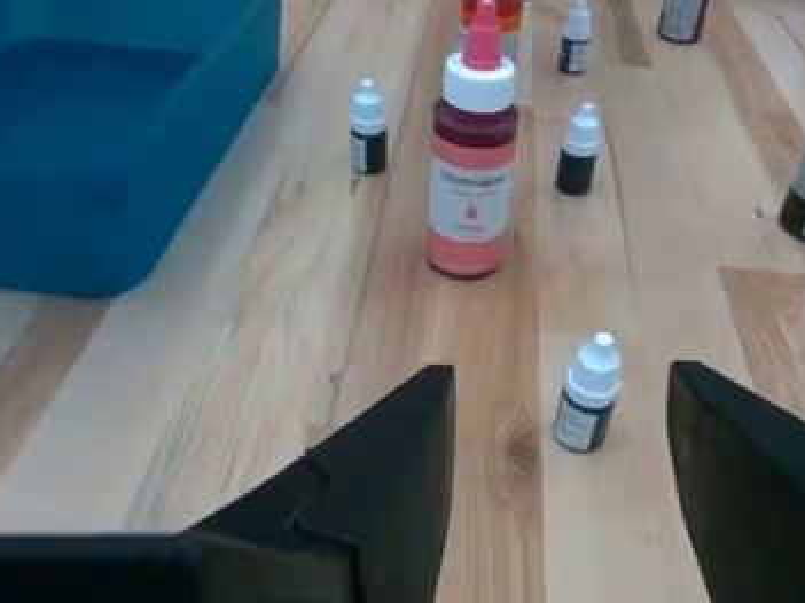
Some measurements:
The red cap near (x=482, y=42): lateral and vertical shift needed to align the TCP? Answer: 1.8 cm left, 4.1 cm up
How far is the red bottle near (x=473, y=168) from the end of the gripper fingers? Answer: 20.1 cm
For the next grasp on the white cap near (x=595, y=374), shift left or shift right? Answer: right
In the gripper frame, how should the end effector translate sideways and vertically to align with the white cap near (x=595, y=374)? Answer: 2.1 cm right, 6.2 cm down
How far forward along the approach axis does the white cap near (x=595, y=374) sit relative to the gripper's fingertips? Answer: 12.6 cm
